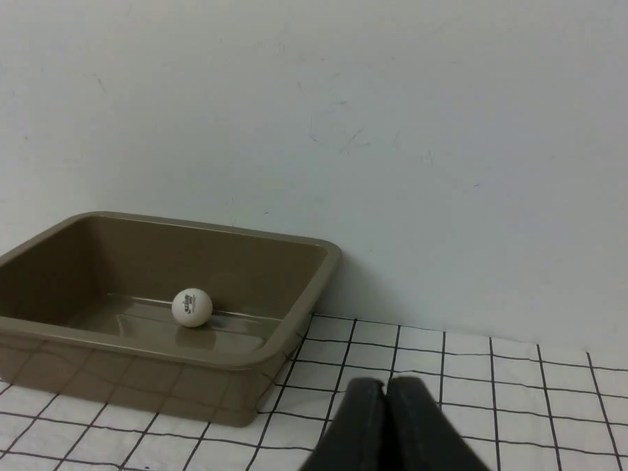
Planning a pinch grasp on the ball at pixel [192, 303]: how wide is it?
around 0.040 m

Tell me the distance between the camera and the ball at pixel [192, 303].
around 0.661 m

